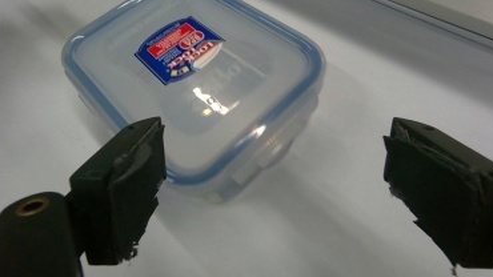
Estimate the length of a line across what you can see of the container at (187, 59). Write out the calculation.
True span ≈ 12.4 cm
Opposite edges: (124, 3), (282, 153)
Span in pixels = √((282 − 124)² + (153 − 3)²) = 218 px
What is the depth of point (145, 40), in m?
0.147
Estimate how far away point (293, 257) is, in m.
0.138
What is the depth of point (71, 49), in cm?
15.3
